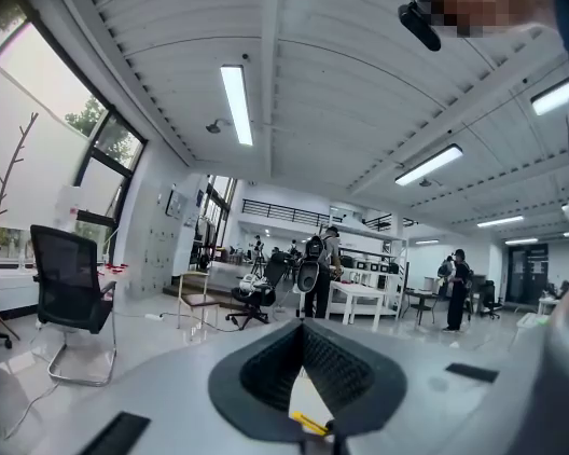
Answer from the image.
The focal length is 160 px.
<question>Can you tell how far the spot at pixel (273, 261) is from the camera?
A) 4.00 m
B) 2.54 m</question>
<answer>B</answer>
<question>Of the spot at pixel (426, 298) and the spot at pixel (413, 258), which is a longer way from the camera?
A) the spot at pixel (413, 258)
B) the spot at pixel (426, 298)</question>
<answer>A</answer>
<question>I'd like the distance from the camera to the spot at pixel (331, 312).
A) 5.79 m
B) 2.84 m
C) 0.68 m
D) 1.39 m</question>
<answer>B</answer>
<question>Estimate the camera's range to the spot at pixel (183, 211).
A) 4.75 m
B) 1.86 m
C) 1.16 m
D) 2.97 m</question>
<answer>D</answer>
